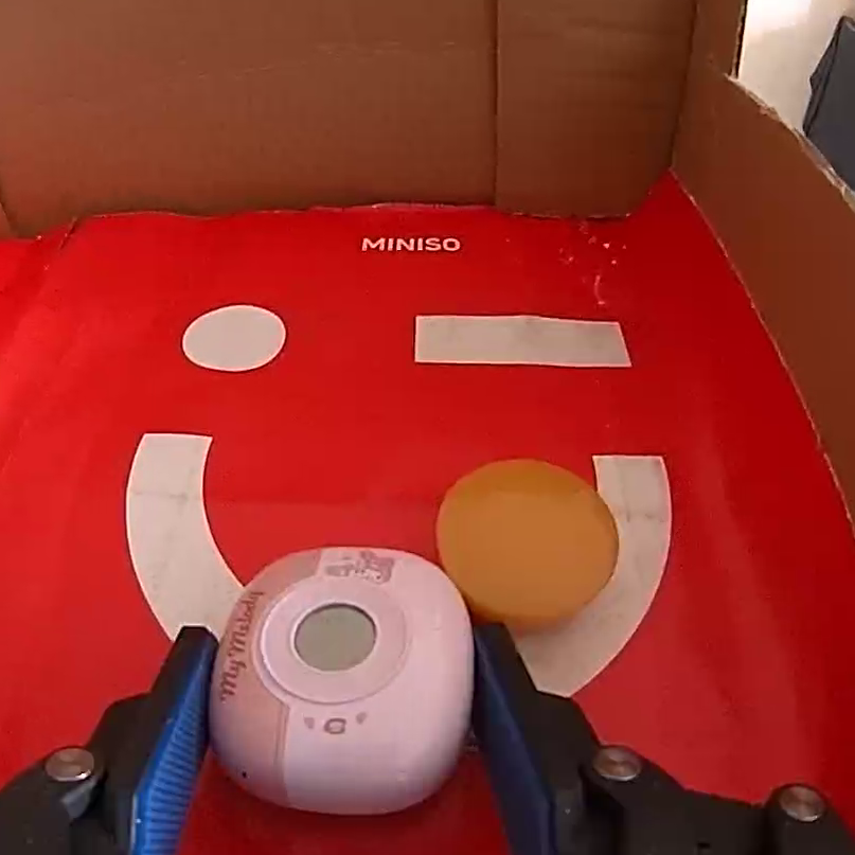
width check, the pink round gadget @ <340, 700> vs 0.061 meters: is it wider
no
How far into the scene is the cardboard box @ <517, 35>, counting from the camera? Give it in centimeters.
It's 17 centimeters away.
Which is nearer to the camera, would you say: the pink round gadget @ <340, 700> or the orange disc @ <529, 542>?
The closer one is the pink round gadget.
